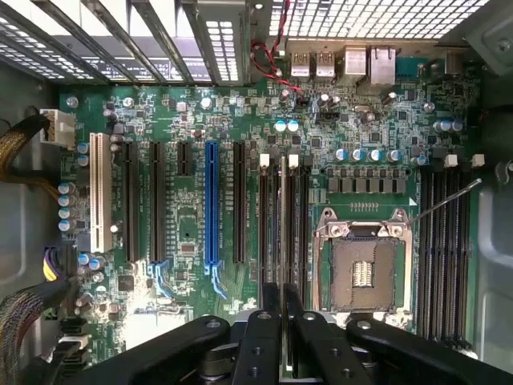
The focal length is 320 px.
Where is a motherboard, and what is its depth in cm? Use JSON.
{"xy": [205, 194], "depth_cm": 23.4}
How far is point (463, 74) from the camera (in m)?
0.240
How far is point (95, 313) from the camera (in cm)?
24.2
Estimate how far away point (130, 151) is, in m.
0.228
